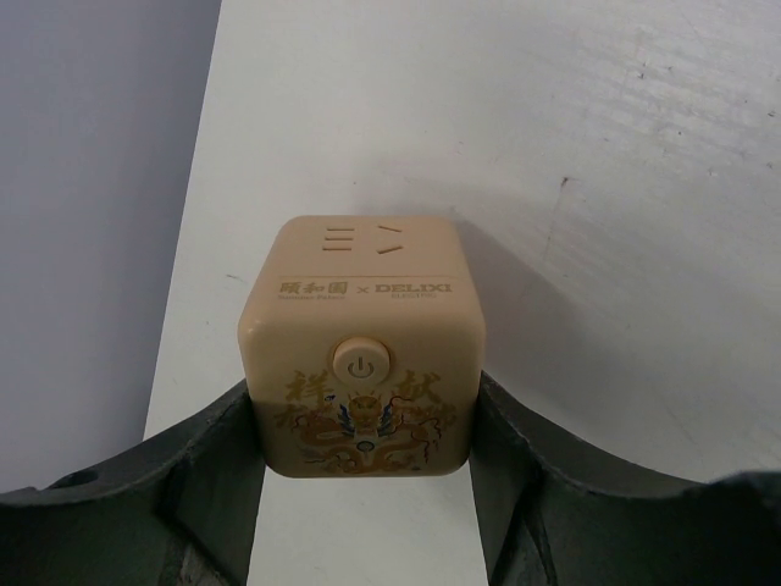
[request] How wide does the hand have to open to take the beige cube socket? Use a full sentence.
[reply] In reality, the beige cube socket is 5.5 centimeters wide.
